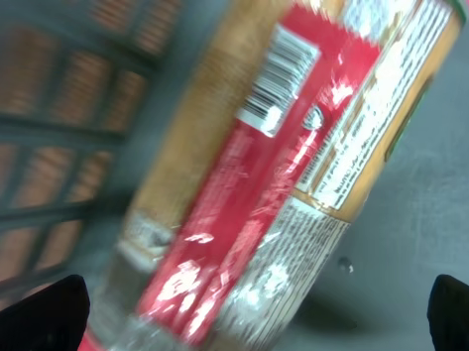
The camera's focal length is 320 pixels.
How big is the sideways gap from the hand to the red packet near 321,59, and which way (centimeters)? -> Best guess: 2.3 centimeters right.
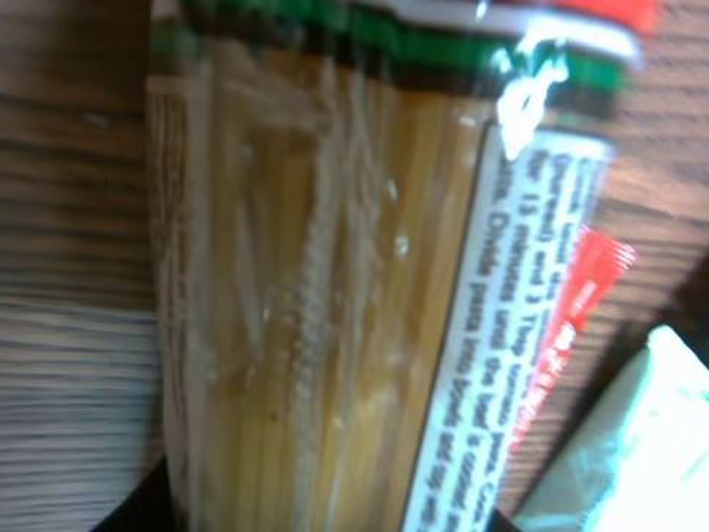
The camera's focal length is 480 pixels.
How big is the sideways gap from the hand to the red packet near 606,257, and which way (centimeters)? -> Best guess: 9.5 centimeters right.
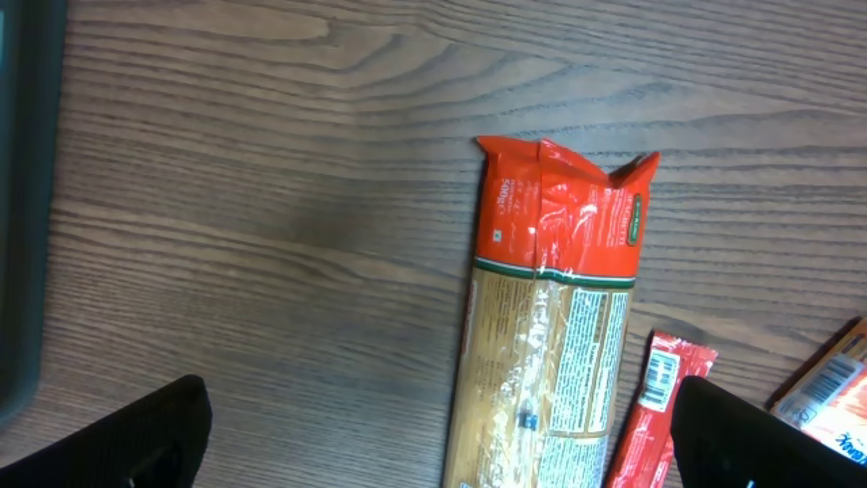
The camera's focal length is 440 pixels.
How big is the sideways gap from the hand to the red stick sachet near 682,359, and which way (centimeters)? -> Best guess: 13.7 centimeters right.
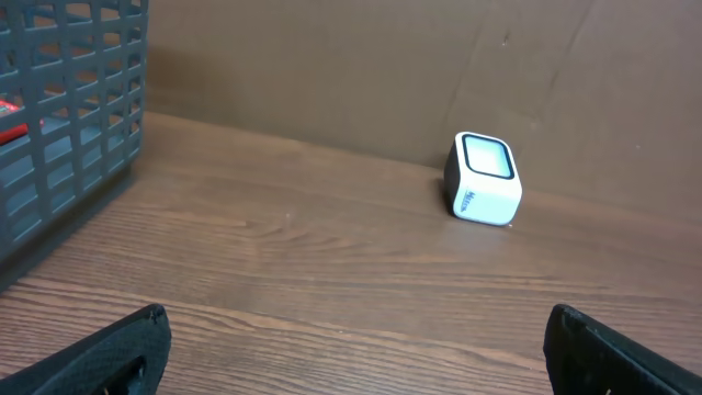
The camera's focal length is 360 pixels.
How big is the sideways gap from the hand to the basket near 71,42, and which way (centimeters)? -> Best guess: 19.7 centimeters left.
